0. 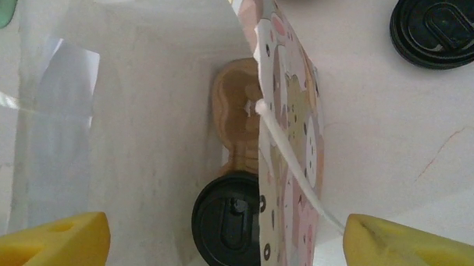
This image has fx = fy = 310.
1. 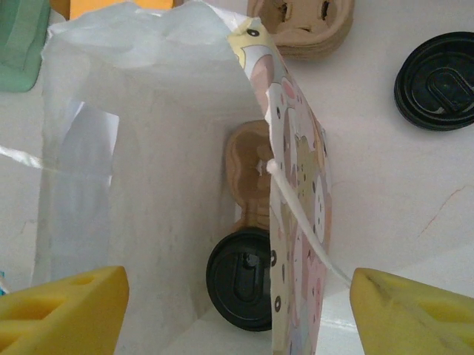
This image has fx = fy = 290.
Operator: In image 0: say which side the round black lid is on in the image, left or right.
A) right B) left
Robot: A)
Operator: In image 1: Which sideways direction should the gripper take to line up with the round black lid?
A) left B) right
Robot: B)
